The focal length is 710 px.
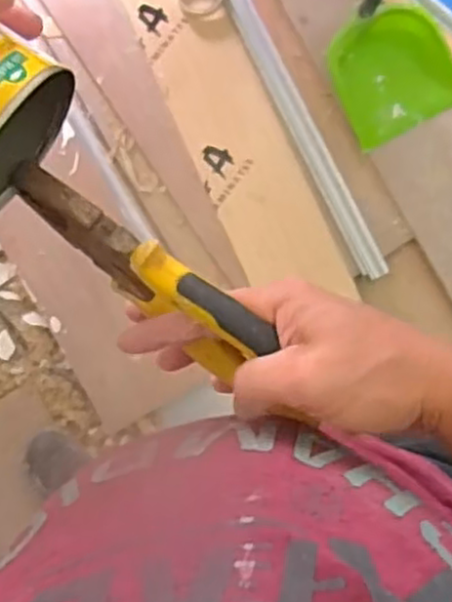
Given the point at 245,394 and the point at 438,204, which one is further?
the point at 438,204

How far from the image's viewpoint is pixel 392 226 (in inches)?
50.41

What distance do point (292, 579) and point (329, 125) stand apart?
1.133 metres

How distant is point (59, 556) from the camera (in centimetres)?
29.5

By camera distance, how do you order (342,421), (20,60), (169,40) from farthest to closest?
(169,40) > (342,421) > (20,60)

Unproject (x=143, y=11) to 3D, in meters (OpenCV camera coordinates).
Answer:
(-0.149, -0.525, 1.299)

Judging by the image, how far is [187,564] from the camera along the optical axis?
0.864ft

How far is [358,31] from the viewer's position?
1266 mm

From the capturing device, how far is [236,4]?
131.1 centimetres

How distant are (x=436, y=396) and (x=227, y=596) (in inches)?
5.58

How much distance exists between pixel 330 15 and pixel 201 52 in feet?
0.801

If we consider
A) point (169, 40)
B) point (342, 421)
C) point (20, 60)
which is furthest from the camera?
point (169, 40)

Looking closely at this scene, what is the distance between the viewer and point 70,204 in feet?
1.158

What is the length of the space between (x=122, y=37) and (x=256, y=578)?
1.198 meters

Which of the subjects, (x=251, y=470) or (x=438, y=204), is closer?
(x=251, y=470)

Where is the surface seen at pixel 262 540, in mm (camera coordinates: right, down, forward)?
(14, 92, 273)

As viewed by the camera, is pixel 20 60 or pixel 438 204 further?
pixel 438 204

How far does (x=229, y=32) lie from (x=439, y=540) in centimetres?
117.0

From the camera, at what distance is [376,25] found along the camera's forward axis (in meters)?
1.262

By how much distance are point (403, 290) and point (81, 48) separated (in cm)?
71.8

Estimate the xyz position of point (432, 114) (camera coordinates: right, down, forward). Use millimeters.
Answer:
(383, -344, 1302)

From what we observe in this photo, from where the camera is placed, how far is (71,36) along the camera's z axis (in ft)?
4.186

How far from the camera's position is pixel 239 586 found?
253 mm
